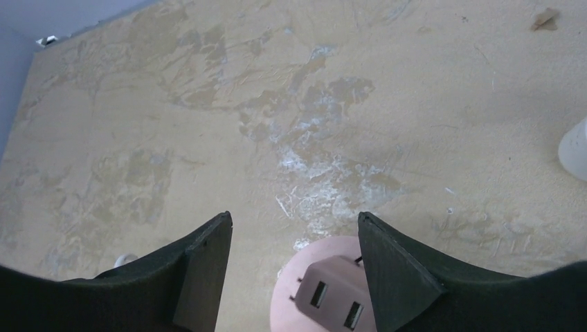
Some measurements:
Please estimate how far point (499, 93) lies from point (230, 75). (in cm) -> Around 23.4 cm.
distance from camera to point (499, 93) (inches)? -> 7.7 in.
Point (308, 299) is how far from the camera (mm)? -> Around 155 mm.
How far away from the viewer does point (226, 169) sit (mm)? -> Point (226, 169) sits about 278 mm away.
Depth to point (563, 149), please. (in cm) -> Looks like 15.9 cm.
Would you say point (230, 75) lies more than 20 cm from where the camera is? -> Yep
